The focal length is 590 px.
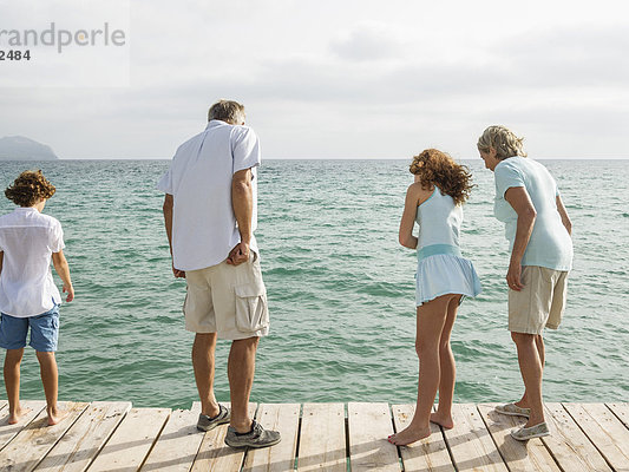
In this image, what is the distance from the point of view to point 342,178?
5702cm

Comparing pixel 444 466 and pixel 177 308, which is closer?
pixel 444 466

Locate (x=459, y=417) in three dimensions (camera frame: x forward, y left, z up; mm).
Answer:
(3806, -933, -1165)

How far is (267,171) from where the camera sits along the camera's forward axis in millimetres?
74668

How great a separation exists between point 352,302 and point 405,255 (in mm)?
5319

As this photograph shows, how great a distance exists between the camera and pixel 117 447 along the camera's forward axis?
3.38m

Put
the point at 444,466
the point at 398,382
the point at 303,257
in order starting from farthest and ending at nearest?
the point at 303,257
the point at 398,382
the point at 444,466

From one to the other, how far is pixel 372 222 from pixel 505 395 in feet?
53.2

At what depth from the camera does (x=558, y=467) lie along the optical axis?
10.5 feet

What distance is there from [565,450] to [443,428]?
0.69 m

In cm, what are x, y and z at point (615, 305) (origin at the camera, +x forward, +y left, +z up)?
(1027, -520, -119)

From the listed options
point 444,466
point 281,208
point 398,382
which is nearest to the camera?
point 444,466

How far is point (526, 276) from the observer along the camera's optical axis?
3.39m

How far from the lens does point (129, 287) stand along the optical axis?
36.5 ft

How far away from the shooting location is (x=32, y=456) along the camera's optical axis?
328 cm

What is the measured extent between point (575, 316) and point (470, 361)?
120 inches

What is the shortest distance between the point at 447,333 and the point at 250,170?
151 centimetres

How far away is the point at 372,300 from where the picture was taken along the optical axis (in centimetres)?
1037

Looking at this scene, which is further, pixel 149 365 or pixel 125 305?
pixel 125 305

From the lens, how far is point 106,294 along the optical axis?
10.6m

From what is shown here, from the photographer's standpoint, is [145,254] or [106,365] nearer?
[106,365]

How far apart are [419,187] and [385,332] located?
5.49 meters

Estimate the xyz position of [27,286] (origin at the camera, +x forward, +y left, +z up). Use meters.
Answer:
(3.58, 1.75, -0.31)
